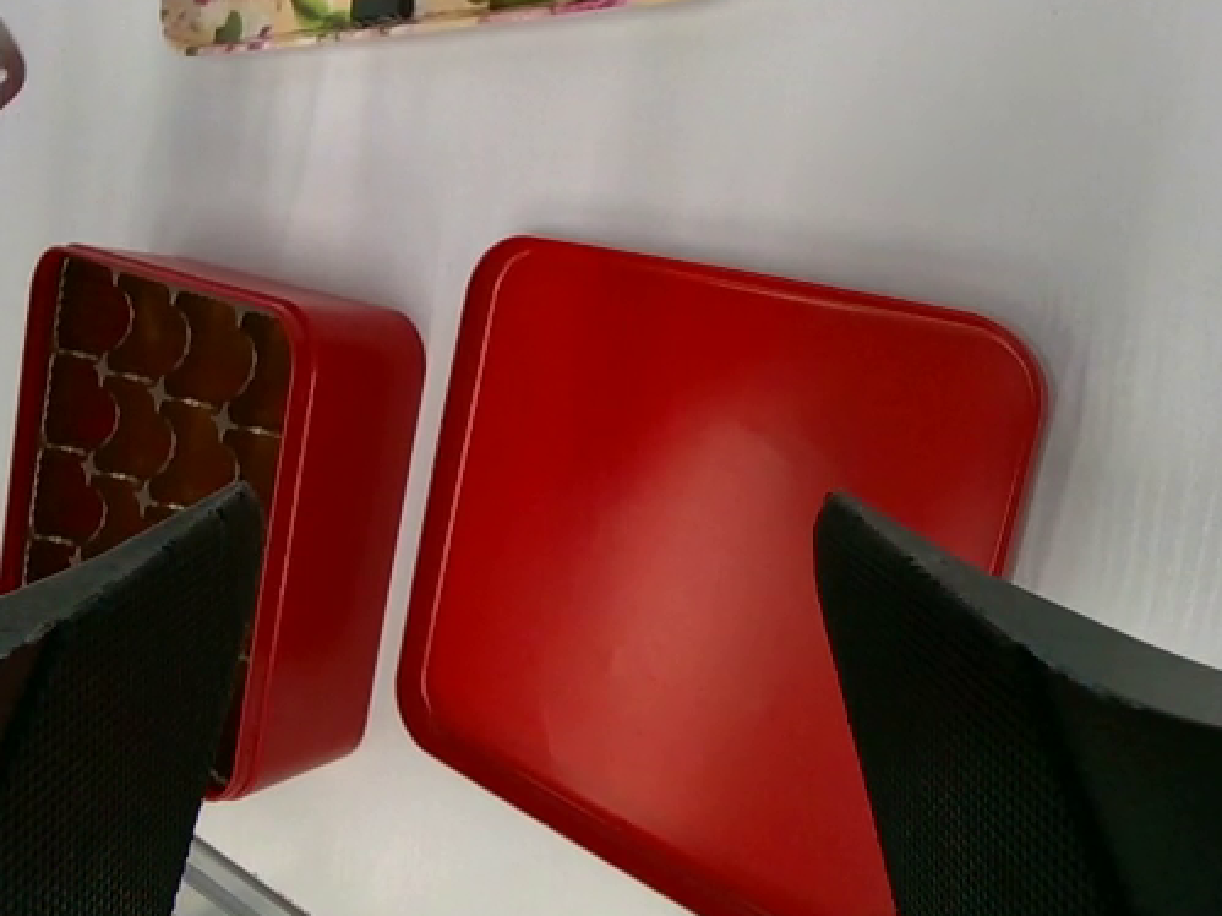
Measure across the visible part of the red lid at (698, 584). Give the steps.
Physical size: about 18.9 cm
Edge pixels: (627, 873), (775, 279)
Size in the image = sqrt((775 - 627)^2 + (873 - 279)^2) = 612 px
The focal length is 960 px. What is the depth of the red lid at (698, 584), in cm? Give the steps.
Distance from the camera = focal length * physical size / size in the image = 960 * 18.9 / 612 = 29.6 cm
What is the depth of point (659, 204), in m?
0.30
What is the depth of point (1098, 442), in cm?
23.0
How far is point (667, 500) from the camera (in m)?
0.30
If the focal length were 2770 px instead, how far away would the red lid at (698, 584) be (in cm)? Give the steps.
Distance from the camera = focal length * physical size / size in the image = 2770 * 18.9 / 612 = 85.5 cm
